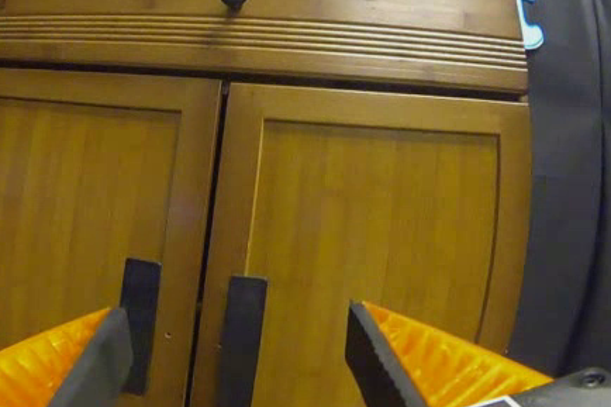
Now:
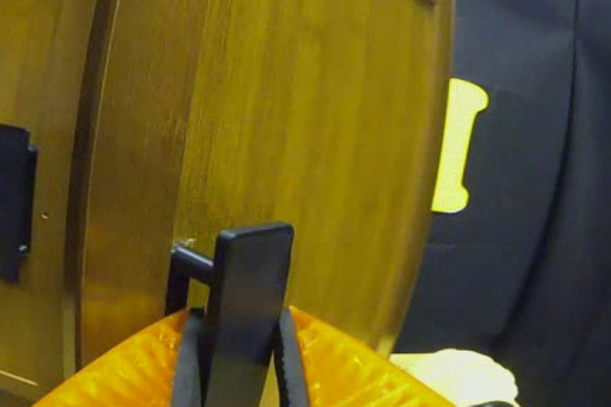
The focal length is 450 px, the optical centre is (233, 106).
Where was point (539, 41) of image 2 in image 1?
[570, 124]
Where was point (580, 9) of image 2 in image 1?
[605, 86]
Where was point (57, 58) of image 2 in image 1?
[177, 192]
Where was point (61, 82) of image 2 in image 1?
[183, 215]
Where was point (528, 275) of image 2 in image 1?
[572, 340]
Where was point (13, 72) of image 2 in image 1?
[130, 204]
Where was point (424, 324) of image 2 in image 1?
hidden
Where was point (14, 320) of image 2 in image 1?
out of view
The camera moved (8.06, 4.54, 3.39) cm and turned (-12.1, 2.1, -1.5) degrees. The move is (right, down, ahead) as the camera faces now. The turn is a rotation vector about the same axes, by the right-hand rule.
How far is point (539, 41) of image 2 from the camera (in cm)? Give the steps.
In image 1: (570, 124)
Lens distortion: too large to triangulate
Depth by eye ~ 89.0 cm
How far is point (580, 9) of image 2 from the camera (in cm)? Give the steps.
In image 1: (605, 86)
Lens distortion: too large to triangulate
Depth by eye ~ 88.0 cm
